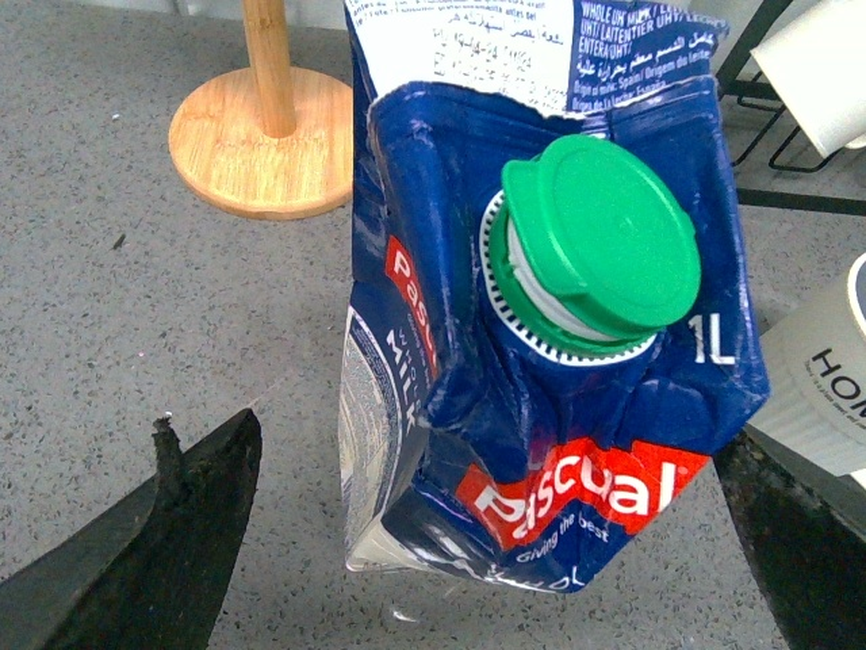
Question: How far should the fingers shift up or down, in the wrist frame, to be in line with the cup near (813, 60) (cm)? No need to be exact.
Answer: Up 5 centimetres.

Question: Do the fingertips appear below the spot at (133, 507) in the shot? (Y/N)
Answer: N.

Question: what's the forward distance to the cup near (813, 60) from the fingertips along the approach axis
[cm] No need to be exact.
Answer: 25 centimetres.

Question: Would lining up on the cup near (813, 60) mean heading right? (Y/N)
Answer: Y.

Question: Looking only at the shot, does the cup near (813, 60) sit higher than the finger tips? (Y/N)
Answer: Y.

